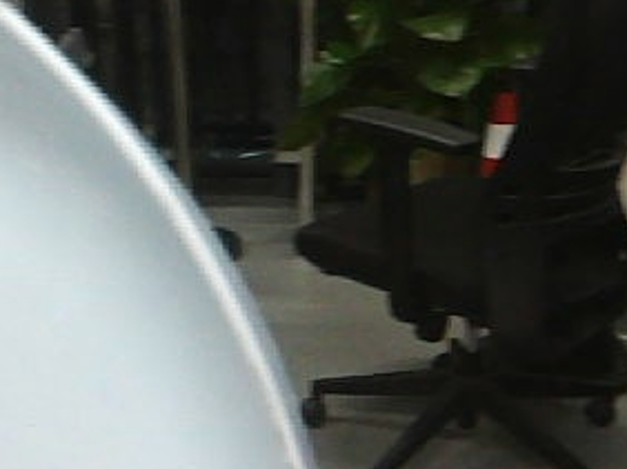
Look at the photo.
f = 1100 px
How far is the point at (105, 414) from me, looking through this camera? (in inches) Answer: From the viewpoint of this photo, the point at (105, 414) is 5.6 inches away.
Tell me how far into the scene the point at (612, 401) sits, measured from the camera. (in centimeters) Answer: The point at (612, 401) has a depth from the camera of 236.6 centimeters.
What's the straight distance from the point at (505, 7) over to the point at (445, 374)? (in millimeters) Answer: The Euclidean distance from the point at (505, 7) to the point at (445, 374) measures 1133 millimeters.
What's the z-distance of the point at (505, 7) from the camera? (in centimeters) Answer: The camera is separated from the point at (505, 7) by 289.0 centimeters.
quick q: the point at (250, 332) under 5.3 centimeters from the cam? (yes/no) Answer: No.
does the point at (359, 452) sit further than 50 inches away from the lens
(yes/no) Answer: Yes.
